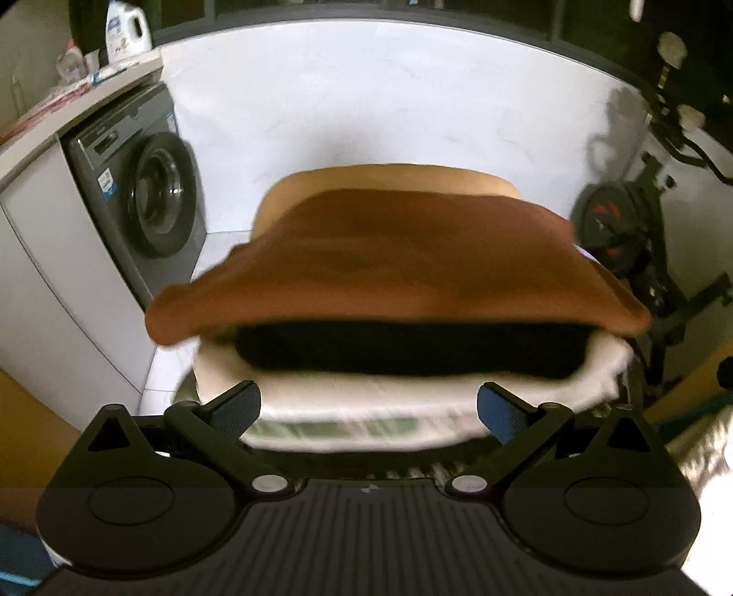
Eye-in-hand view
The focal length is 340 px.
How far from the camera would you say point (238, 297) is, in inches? 8.6 inches
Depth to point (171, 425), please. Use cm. 7.9 centimetres
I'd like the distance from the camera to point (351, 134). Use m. 1.283 metres
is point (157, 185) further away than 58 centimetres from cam Yes
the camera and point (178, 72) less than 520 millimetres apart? No
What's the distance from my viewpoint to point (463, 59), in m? 1.040 metres
